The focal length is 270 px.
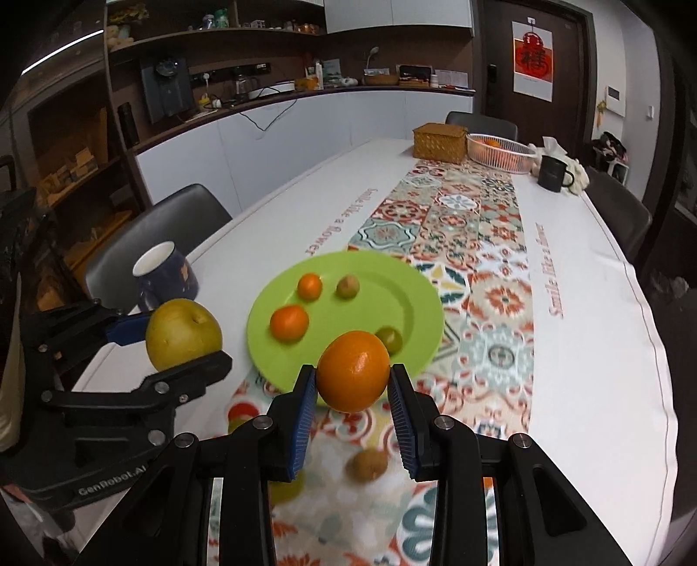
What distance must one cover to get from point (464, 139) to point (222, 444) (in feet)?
3.14

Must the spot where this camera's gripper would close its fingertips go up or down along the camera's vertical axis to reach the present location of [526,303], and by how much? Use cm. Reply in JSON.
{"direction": "up", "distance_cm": 3.2}

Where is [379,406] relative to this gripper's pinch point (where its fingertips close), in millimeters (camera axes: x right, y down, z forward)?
(24, 62, 105)

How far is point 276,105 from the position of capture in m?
1.04

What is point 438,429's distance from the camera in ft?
0.23

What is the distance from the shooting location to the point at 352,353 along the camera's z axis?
10.7cm

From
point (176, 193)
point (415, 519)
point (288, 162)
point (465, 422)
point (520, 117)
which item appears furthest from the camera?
point (520, 117)

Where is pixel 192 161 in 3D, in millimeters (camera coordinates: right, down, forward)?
(-620, -538, 806)

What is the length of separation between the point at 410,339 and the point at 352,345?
0.564 ft

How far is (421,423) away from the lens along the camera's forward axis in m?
0.07

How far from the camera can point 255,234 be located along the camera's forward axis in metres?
0.48

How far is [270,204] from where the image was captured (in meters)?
0.57

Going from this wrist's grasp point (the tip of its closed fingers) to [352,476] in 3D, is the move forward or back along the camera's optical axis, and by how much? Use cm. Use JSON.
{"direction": "forward", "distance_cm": 6.0}

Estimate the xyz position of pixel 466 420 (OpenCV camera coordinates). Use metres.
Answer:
(0.104, 0.111, 0.214)

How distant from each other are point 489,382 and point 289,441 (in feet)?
0.77

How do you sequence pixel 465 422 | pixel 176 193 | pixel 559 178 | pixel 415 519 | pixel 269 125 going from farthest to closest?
pixel 269 125
pixel 559 178
pixel 176 193
pixel 465 422
pixel 415 519

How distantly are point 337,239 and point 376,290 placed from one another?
0.14m

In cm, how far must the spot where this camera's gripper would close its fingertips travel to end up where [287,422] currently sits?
5.9

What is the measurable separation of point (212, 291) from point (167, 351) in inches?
11.21

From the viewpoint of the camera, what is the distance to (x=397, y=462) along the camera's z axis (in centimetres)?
19.5

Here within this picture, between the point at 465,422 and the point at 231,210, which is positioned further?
the point at 231,210

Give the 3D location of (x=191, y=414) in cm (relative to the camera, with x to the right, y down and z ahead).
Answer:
(-17.4, 12.4, 23.2)

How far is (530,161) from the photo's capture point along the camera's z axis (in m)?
0.65

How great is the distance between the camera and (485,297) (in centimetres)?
31.9

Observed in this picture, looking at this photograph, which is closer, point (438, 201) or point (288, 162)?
point (438, 201)

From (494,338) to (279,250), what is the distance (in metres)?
0.35

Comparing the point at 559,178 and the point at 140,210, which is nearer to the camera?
the point at 559,178
